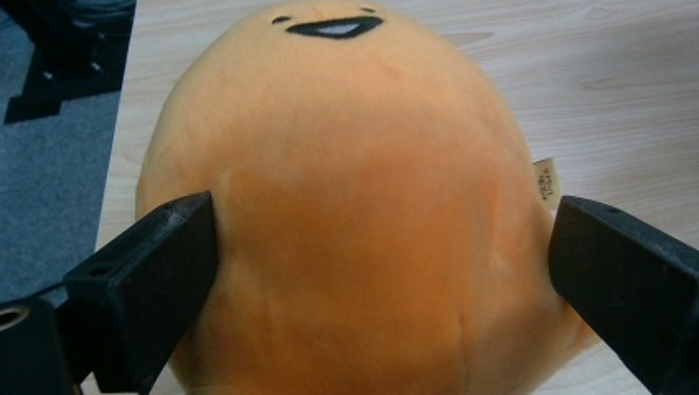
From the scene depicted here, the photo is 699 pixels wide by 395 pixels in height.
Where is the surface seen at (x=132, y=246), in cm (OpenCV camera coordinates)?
(-4.0, 0.9, 6.5)

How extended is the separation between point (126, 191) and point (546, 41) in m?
0.262

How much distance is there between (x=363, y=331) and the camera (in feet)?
0.280

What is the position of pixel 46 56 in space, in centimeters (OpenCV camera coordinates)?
(-89.2, -41.7, 104.8)

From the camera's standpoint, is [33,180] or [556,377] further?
[33,180]

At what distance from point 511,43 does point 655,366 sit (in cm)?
21.0

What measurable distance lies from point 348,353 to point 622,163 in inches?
7.01

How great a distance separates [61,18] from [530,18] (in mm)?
1266

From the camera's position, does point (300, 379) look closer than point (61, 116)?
Yes

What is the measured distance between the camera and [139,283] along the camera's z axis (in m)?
0.061

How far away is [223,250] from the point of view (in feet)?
0.305

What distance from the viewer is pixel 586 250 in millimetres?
79

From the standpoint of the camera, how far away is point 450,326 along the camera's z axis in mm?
87

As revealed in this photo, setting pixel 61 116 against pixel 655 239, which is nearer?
pixel 655 239

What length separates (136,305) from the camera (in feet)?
0.197

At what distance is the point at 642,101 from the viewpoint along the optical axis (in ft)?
0.650

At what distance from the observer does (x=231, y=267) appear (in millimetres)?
92
